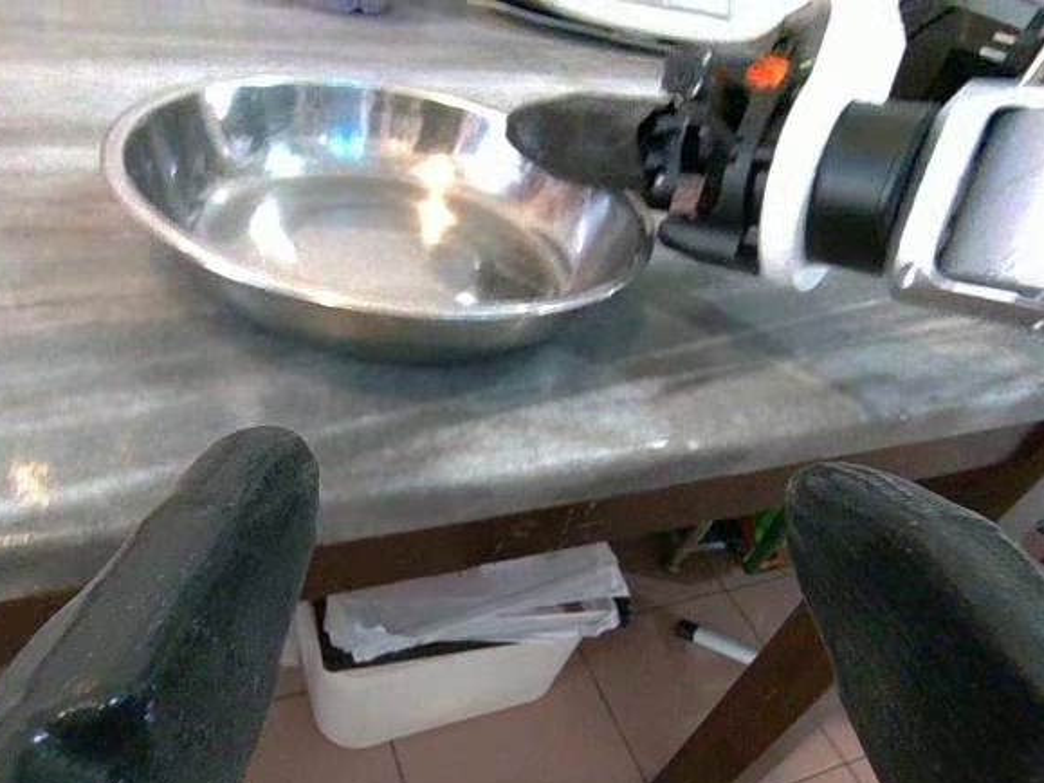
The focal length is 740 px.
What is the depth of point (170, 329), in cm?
18.3
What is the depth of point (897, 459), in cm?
24.6
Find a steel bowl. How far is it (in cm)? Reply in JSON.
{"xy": [374, 221], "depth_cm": 24.0}
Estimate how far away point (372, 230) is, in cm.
23.7
